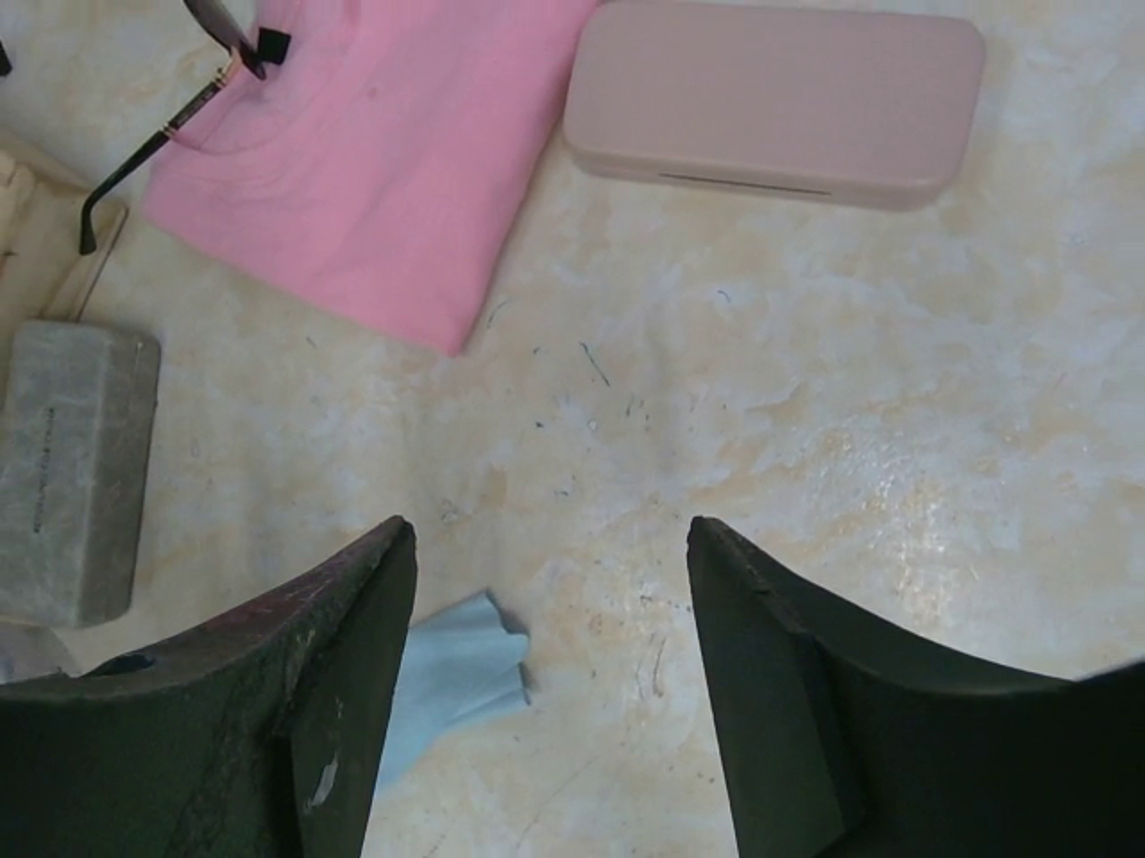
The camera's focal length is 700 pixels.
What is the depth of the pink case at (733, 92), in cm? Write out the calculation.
Actual size ≈ 16.2 cm
Opposite edges: (573, 74), (973, 119)
Apparent size = √((973 − 573)² + (119 − 74)²) = 403 px
Distance = focal length × actual size / apparent size = 700 × 16.2 / 403 = 28.1 cm
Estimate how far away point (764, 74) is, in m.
0.284
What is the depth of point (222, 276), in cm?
38.0
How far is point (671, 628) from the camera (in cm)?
31.6
